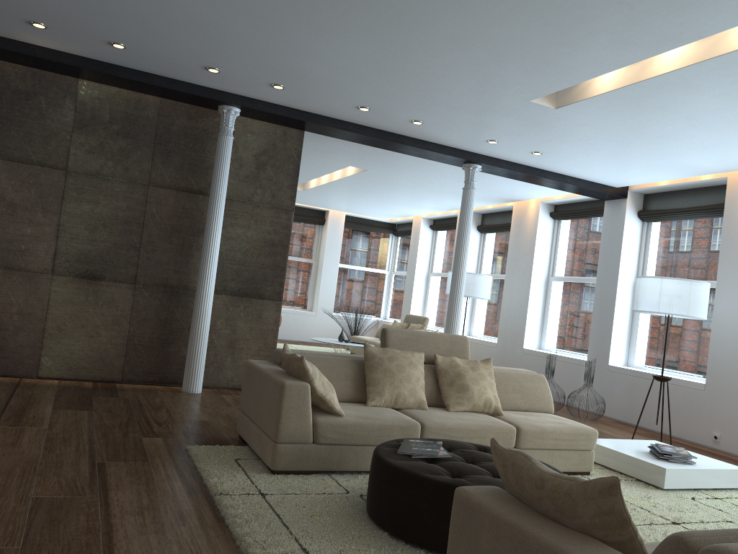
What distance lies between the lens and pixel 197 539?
9.31 ft

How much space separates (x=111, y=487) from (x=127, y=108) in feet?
13.8

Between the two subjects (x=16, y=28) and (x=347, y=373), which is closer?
(x=347, y=373)

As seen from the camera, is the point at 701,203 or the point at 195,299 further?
the point at 701,203

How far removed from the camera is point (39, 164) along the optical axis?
6040 mm

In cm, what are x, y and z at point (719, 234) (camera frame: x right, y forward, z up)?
(416, 758, 51)

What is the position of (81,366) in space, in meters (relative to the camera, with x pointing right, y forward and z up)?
(-2.80, 6.22, -0.87)

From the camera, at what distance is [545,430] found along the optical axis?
4.70 metres

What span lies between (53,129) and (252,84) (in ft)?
6.42

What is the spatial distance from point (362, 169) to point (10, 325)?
5.22 m

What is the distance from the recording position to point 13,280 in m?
5.97

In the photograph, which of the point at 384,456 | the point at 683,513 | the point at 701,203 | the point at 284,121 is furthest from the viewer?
the point at 701,203

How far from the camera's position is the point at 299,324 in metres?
14.2

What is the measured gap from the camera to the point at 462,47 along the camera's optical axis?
4524 mm

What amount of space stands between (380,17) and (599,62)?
1.58 meters

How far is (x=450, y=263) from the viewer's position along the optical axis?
13.1m

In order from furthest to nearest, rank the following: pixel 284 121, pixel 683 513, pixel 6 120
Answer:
pixel 284 121 → pixel 6 120 → pixel 683 513

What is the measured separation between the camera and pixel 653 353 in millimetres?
8189

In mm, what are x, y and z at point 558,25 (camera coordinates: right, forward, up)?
(1186, 4006, 1574)

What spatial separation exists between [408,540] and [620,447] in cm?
298

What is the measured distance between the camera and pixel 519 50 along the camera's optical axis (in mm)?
4461

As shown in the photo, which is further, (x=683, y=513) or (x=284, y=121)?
(x=284, y=121)

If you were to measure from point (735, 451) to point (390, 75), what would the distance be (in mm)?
5239
